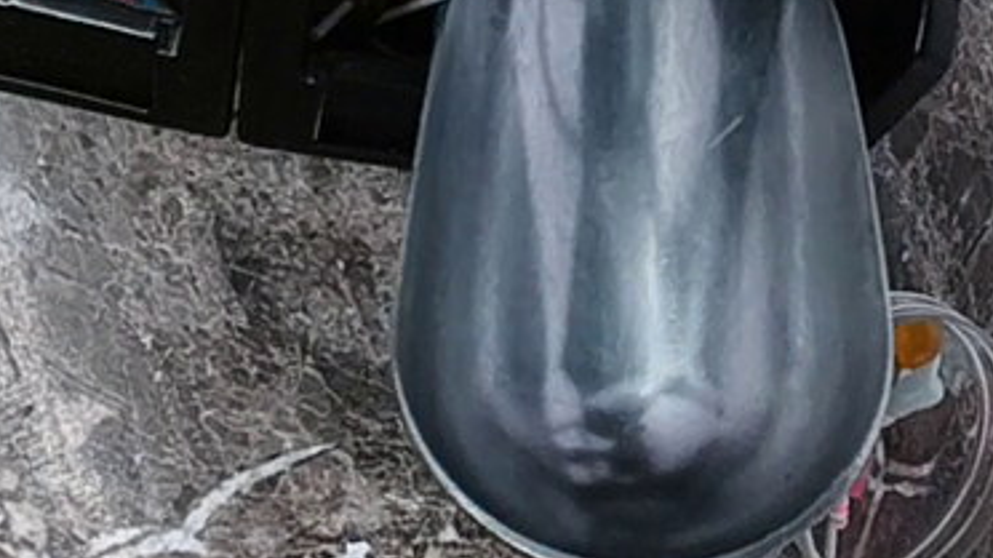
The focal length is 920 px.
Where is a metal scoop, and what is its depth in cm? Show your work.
Pixel: (644, 321)
Opposite edges: (399, 351), (890, 351)
Span in the image = 890 - 399 = 491 px
Real span ≈ 5.7 cm
Distance from the camera = focal length * real span / span in the image = 920 * 5.7 / 491 = 10.7 cm
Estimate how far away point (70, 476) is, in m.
0.19
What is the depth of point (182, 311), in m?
0.20
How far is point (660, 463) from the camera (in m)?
0.09
